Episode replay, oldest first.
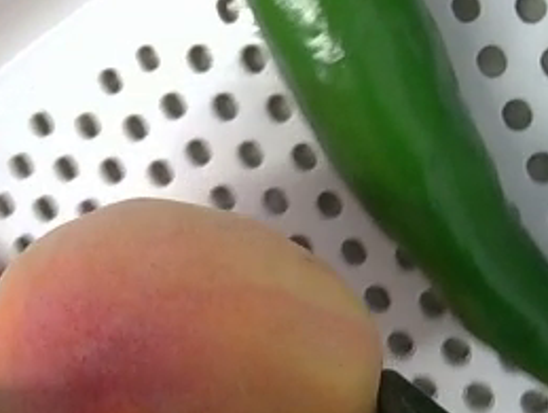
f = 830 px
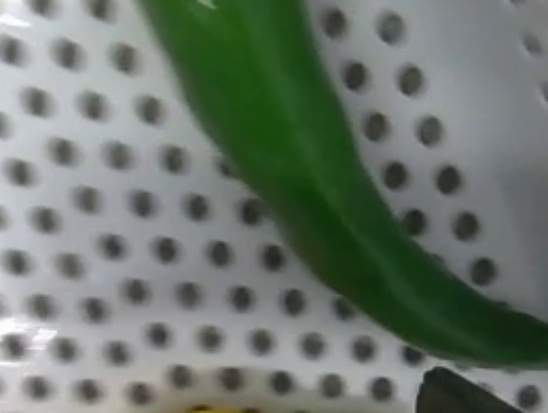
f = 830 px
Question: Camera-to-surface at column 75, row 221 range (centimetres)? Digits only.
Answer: 18.4

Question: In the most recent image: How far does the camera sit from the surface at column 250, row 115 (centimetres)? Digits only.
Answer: 15.7

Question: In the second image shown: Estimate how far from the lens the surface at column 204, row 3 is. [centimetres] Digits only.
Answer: 15.0

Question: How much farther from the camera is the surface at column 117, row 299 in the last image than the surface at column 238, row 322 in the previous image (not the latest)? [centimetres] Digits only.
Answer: 7.4

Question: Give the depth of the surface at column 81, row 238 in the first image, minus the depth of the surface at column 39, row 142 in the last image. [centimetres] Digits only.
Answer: -5.5

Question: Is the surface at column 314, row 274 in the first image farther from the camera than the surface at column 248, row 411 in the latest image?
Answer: No.

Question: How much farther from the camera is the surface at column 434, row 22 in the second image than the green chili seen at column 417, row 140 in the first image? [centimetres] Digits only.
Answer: 3.0

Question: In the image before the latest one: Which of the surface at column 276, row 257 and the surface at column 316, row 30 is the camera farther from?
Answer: surface at column 316, row 30

